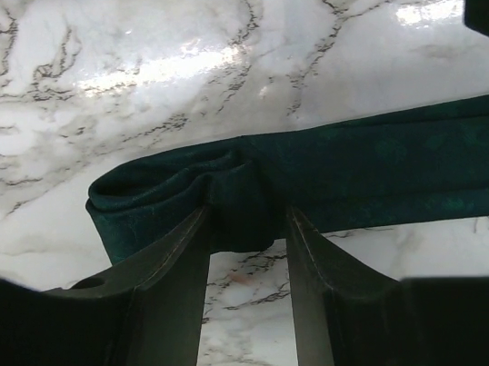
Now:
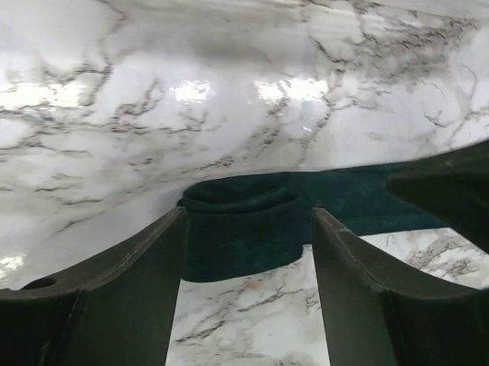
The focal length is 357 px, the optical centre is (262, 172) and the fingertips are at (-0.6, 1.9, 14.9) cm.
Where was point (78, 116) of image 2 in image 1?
out of view
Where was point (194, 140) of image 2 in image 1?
[130, 98]
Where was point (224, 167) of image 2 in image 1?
[175, 129]
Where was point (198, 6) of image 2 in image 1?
out of view
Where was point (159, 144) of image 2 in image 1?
[89, 109]
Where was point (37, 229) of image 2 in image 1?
out of view
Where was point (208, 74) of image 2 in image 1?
[132, 4]
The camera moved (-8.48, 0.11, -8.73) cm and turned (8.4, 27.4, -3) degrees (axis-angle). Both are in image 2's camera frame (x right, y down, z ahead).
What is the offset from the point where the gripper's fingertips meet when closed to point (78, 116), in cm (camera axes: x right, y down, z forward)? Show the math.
Same point in image 1: out of view, so can't triangulate
Estimated depth: about 17.7 cm
Right of the camera = (x - centre x) * depth / focal length = (78 - 262) * 17.7 / 357 = -9.1 cm
Down from the camera = (y - centre y) * depth / focal length = (116 - 172) * 17.7 / 357 = -2.8 cm
Offset = (right, down, depth) - fingertips = (-9.1, -2.8, 17.7) - (-0.6, 1.9, 14.9) = (-8.5, -4.7, 2.8) cm
Would closing now pinch that exact spot? no
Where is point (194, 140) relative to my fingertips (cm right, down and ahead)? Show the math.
Same point in image 1: (130, 98)
Lens distortion: small
Without the rotation = (130, 98) rotated by (-8.4, -27.4, 3) degrees = (-117, 120)
Shift in x = -117 - 194 = -311 px
Pixels from centre = -117 - 262 = -379 px
Depth = (focal length * move right - pixels from centre * move ahead) / shift = (357 * (-8.48) - (-379) * (-8.73)) / (-311) = (-3027.36 - 3308.67) / (-311) = -6336.03 / (-311) = 20.4 cm
Right of the camera = (x - centre x) * depth / focal length = (194 - 262) * 20.4 / 357 = -3.9 cm
Down from the camera = (y - centre y) * depth / focal length = (140 - 172) * 20.4 / 357 = -1.8 cm
Offset = (right, down, depth) - fingertips = (-3.9, -1.8, 20.4) - (-0.6, 1.9, 14.9) = (-3.3, -3.7, 5.5) cm
Would closing now pinch that exact spot? no
